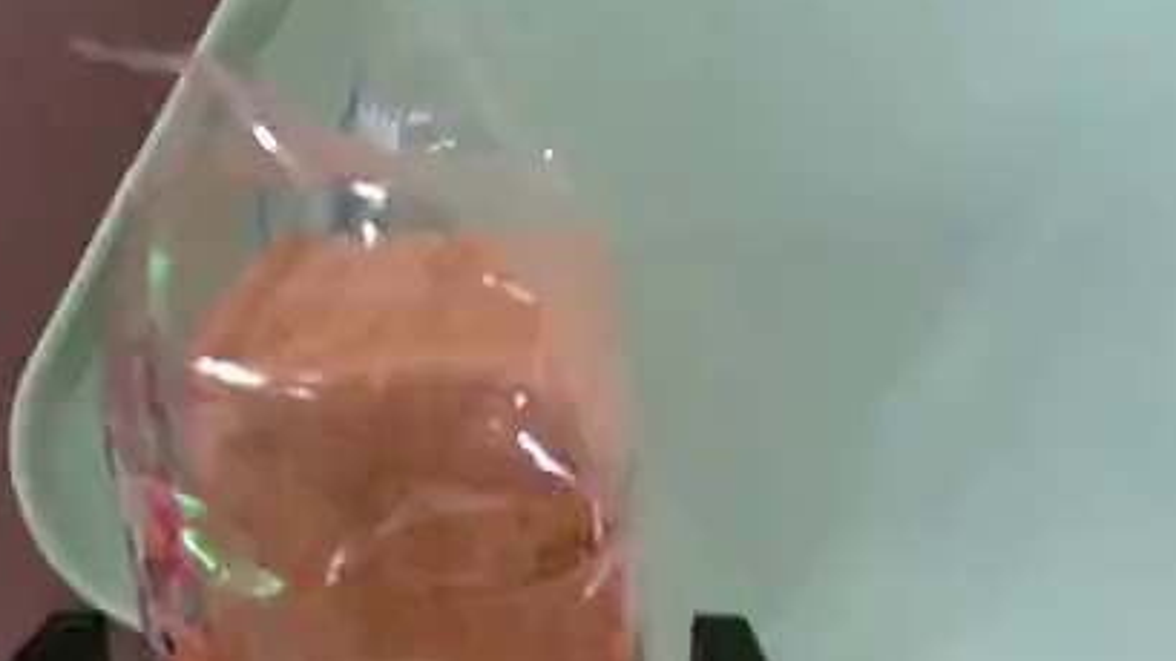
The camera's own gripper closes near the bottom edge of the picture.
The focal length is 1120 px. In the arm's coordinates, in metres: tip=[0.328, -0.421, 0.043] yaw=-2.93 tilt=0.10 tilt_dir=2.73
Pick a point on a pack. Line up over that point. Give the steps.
Pack: pixel (389, 567)
Where the gripper would land: (406, 641)
Error right in the image ≈ -0.003 m
Error up in the image ≈ 0.021 m
Image right, in the arm's axes = (cos(yaw), sin(yaw)) = (cos(-2.93), sin(-2.93)) = (-0.978, -0.210)
Image up, in the arm's axes = (-sin(yaw), cos(yaw)) = (0.210, -0.978)
Move = error right × image right + error up × image up = -0.003 × (-0.978, -0.210) + 0.021 × (0.210, -0.978) = (0.007, -0.020) m
New position = tip + move = (0.328, -0.421) + (0.007, -0.020) = (0.335, -0.441) m
Distance to move = √(0.007² + (-0.020)²) = 0.021 m
Already lined up (within 0.02 m)? 0.021 ≥ 0.02, so no
